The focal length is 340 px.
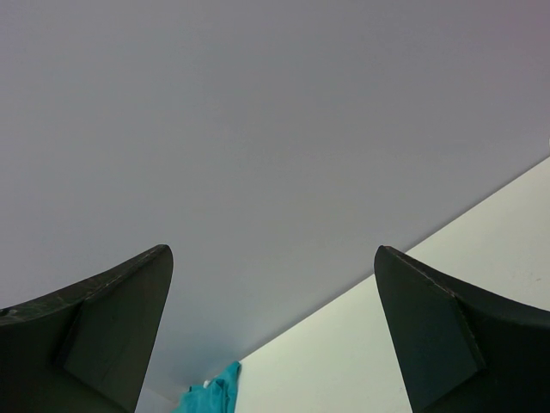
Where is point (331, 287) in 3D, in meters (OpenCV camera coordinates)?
(0.113, 0.161, 0.660)

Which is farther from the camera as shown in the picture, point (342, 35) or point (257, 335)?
point (257, 335)

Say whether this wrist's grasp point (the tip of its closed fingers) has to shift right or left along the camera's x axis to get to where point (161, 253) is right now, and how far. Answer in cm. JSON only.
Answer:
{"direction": "left", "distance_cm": 4.2}

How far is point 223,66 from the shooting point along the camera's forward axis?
45.5 cm

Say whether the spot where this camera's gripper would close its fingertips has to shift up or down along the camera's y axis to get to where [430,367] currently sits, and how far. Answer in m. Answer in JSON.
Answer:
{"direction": "down", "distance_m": 0.027}

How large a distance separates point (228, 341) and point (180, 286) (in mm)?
189

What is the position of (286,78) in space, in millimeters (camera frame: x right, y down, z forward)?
(18, -172, 460)

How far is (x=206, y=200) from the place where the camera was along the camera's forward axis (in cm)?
57.2

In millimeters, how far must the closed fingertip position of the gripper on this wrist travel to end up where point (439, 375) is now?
81

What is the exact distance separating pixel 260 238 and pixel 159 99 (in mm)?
284

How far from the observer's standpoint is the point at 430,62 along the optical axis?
438 mm

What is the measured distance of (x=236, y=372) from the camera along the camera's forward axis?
2.431 feet

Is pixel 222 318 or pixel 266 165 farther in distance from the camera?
pixel 222 318

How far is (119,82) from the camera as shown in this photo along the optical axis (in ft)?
1.505

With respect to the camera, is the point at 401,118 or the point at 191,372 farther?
the point at 191,372

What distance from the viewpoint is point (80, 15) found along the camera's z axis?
40.6cm

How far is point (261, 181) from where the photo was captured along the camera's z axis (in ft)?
1.795

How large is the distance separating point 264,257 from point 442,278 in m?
0.542

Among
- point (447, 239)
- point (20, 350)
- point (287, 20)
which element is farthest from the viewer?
point (447, 239)

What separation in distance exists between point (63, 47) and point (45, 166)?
0.197 metres

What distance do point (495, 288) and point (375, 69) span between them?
0.318 m

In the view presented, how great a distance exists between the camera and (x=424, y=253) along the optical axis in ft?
1.780

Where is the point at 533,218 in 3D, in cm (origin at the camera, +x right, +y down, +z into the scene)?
(33.8, 1.8, 43.5)

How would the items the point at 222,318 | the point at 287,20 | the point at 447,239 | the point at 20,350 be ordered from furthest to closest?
the point at 222,318 → the point at 447,239 → the point at 287,20 → the point at 20,350

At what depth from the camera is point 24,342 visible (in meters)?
0.064

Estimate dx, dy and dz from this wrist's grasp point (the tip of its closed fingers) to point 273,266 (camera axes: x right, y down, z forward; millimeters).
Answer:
(4, 96, 492)

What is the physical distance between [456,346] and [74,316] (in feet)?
0.298
